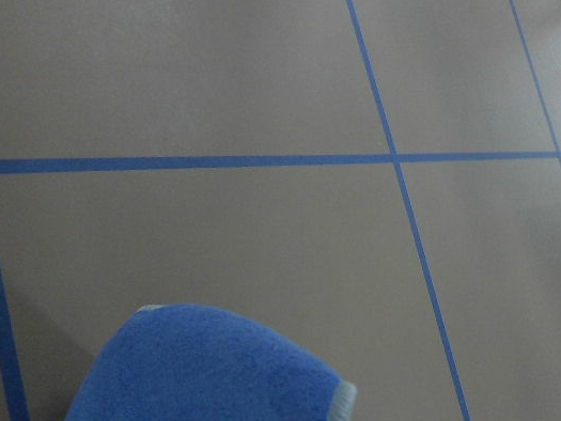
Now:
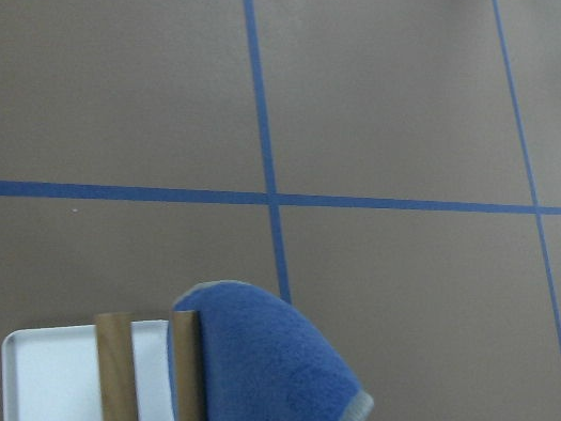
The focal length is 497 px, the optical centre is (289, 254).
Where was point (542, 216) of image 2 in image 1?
[401, 165]
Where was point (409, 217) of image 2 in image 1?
[206, 178]
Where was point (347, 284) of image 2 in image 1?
[107, 270]
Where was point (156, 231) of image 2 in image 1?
out of view
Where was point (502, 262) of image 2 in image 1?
[349, 223]
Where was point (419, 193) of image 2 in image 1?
[221, 149]
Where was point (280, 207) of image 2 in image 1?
out of view
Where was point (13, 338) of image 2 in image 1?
out of view
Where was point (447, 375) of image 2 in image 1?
hidden
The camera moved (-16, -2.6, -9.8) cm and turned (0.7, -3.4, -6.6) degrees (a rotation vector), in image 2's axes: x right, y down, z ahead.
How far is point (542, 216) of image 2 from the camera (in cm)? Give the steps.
Same point in image 1: (401, 165)
Lens distortion: small
Corrected for the turn = (401, 165) rotated by (-0.7, 3.4, 6.6) degrees = (441, 185)
Disparity in x = 441 - 542 = -101 px
Pixels from centre = 441 - 289 = 152 px
Depth = (focal length × move right - pixels from centre × move ahead) / disparity = (497 × (-16) - 152 × (-9.8)) / (-101) = (-7952 - (-1489.6)) / (-101) = -6462.4 / (-101) = 64.0 cm
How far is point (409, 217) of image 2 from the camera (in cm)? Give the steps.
Same point in image 1: (206, 178)
Lens distortion: small
Corrected for the turn = (206, 178) rotated by (-0.7, 3.4, 6.6) degrees = (245, 177)
Disparity in x = 245 - 409 = -164 px
Pixels from centre = 245 - 289 = -44 px
Depth = (focal length × move right - pixels from centre × move ahead) / disparity = (497 × (-16) - (-44) × (-9.8)) / (-164) = (-7952 - 431.2) / (-164) = -8383.2 / (-164) = 51.1 cm
